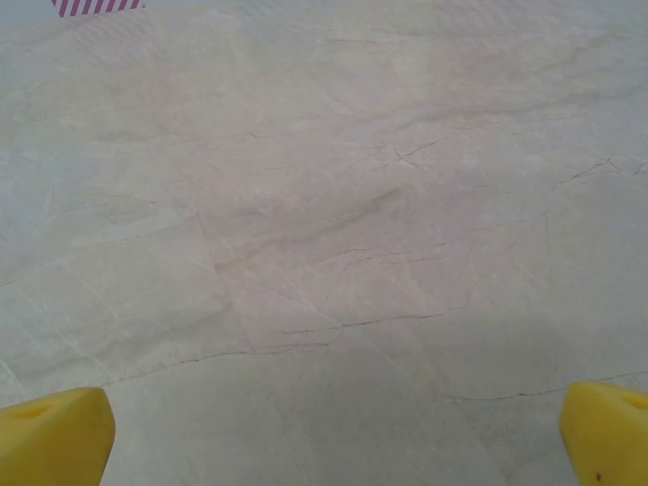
Distance from the spot at x=364, y=440 to the spot at x=389, y=425 in mm? 10mm.
The spot at x=603, y=447 — depth in mm? 80mm.
Give me the range from the camera to the spot at x=313, y=374. In mm, please. 168mm.
The spot at x=208, y=148 or the spot at x=364, y=440: which one is farther away from the camera? The spot at x=208, y=148.
Along the viewing direction, how far away is the spot at x=322, y=185 in mm? 229mm.
Distance of the spot at x=424, y=164 from the lens in mm? 229mm.
Estimate the real-world distance between the spot at x=313, y=374 and the spot at x=208, y=148. In mm, please. 153mm.
